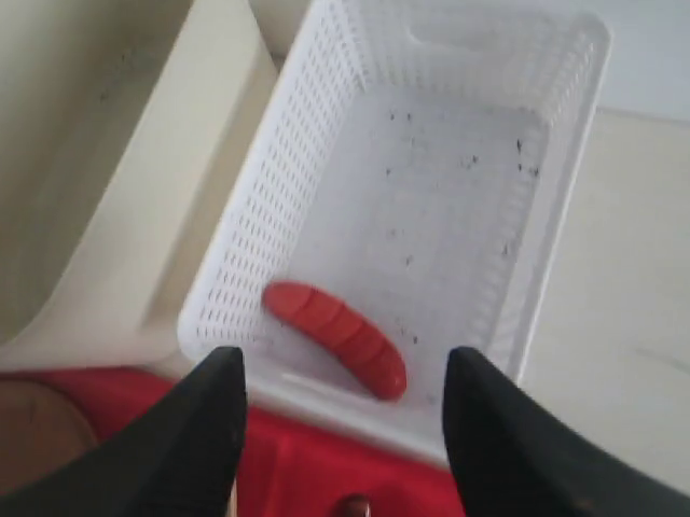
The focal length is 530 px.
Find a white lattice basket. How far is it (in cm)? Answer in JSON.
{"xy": [403, 185], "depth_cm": 32.4}
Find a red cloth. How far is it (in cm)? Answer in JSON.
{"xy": [298, 467], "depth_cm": 28.5}
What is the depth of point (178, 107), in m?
0.23
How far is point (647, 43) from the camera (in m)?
0.31
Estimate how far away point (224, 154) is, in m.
0.28
